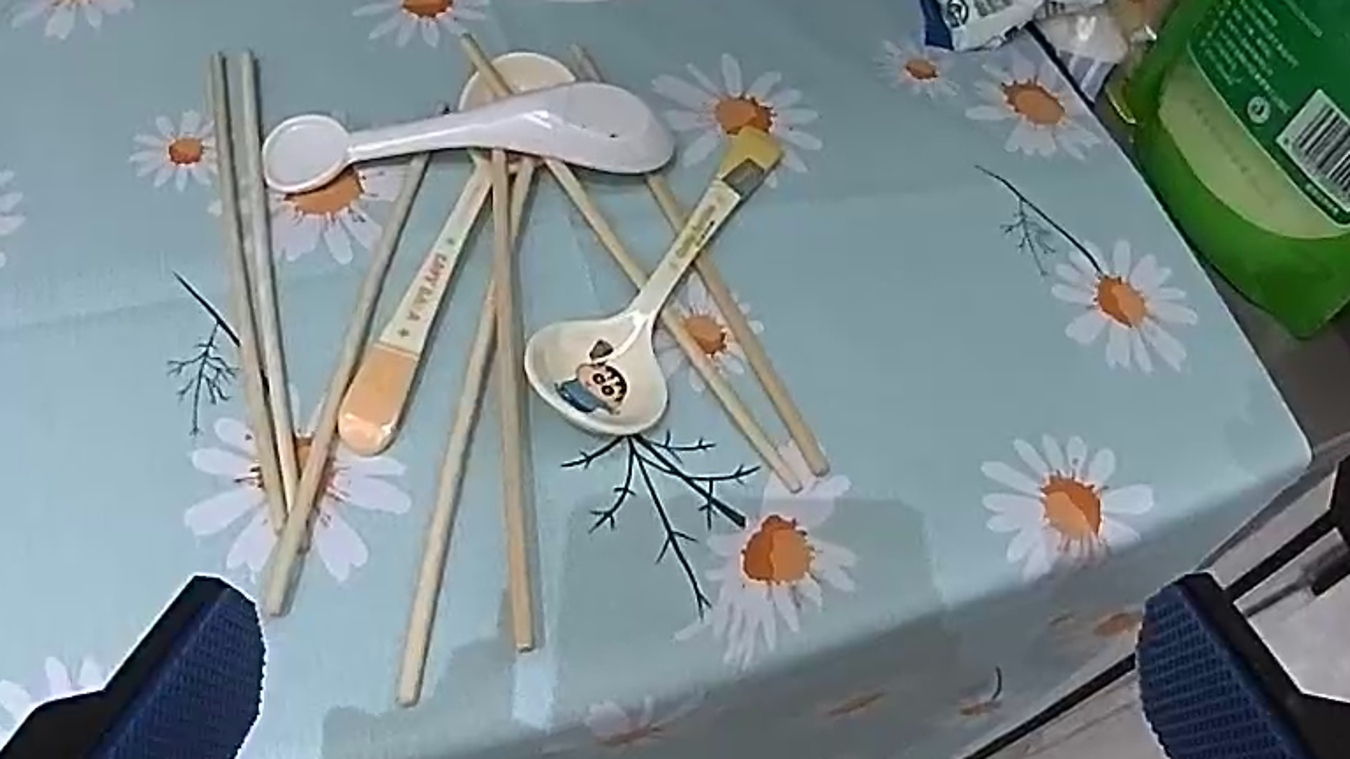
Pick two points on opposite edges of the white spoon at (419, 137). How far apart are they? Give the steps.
True size ≈ 13.7 cm
Opposite edges: (262, 147), (663, 124)
Size in the image = sqrt((663 - 262)^2 + (147 - 124)^2) = 402 px
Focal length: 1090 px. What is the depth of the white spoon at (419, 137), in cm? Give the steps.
Distance = focal length * true size / size in the image = 1090 * 13.7 / 402 = 37.1 cm
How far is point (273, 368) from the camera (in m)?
0.29
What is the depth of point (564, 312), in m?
0.33
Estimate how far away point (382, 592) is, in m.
0.27
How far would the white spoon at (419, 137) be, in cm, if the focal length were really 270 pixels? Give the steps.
Distance = focal length * true size / size in the image = 270 * 13.7 / 402 = 9.2 cm
